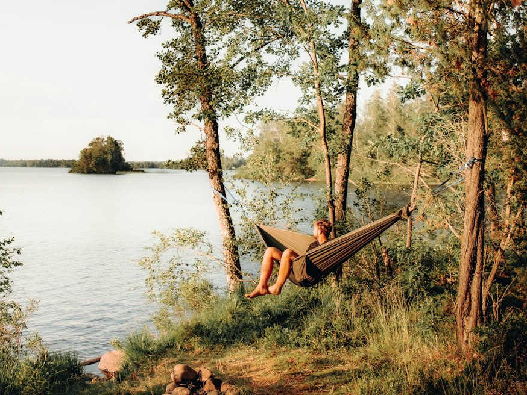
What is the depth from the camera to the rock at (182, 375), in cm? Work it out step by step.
Edge pixels: (170, 375), (198, 375)
True span across the line of sight ≈ 28.3 cm
Span in pixels = 198 - 170 = 28 px
Focal length ≈ 510 px
Distance from the camera = focal length · true span / span in pixels = 510 · 28.3 / 28 = 515.5 cm
